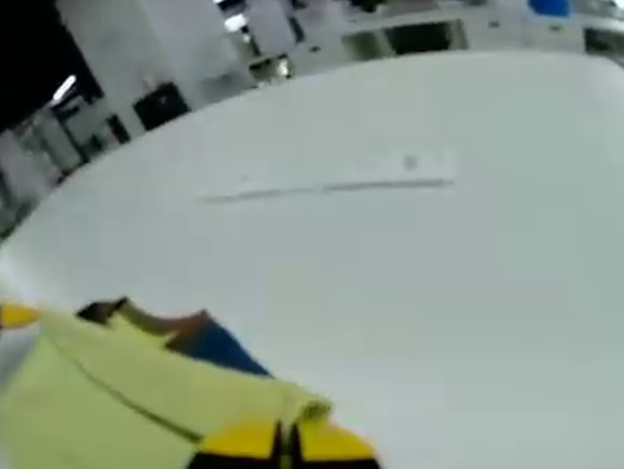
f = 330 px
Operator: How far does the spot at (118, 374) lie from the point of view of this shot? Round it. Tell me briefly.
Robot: About 18 cm from the camera.
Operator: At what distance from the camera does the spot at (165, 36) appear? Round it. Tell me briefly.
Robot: 217 cm.
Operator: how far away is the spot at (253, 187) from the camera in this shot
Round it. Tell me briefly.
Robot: 38 cm.
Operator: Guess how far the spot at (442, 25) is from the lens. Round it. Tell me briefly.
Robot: That's 237 cm.
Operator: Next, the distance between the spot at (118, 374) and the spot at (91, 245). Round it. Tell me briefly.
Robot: My estimate is 37 cm.
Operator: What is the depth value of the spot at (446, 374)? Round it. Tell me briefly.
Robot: Approximately 14 cm.
